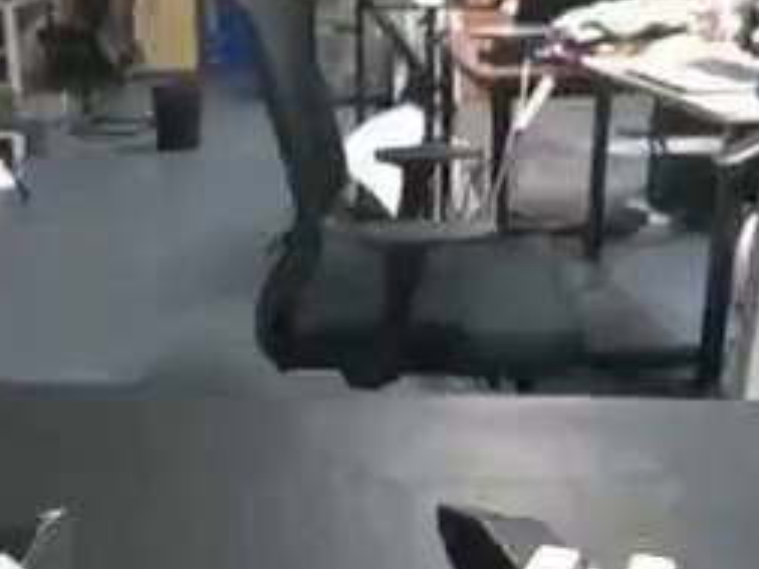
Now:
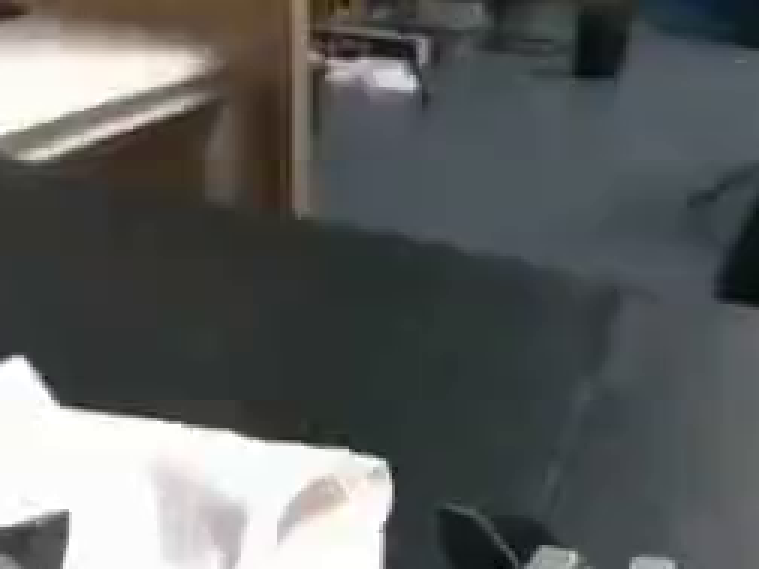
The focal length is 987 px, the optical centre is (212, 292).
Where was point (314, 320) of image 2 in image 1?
out of view
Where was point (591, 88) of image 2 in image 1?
[174, 161]
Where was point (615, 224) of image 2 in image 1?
[205, 284]
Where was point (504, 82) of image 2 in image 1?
[97, 165]
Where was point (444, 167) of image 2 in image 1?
[46, 256]
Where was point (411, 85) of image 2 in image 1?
[9, 181]
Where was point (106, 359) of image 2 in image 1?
out of view
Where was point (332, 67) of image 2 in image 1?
out of view
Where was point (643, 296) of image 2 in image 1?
[35, 398]
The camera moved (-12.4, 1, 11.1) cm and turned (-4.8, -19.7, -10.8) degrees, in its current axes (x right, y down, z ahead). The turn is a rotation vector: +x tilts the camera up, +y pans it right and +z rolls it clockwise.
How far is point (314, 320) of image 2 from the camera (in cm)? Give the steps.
Match in image 1: out of view, so can't triangulate
Estimated depth ~ 48.1 cm
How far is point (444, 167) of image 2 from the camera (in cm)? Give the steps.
Match in image 1: (46, 256)
Lens distortion: small
Without the rotation = (46, 256) rotated by (4.8, 19.7, 10.8) degrees = (405, 174)
Shift in x = 405 - 444 = -39 px
Pixels from centre = 405 - 212 = 193 px
Depth = (focal length * move right - pixels from centre * move ahead) / shift = (987 * (-12.4) - 193 * 11.1) / (-39) = (-12238.8 - 2142.3) / (-39) = -14381.1 / (-39) = 368.7 cm
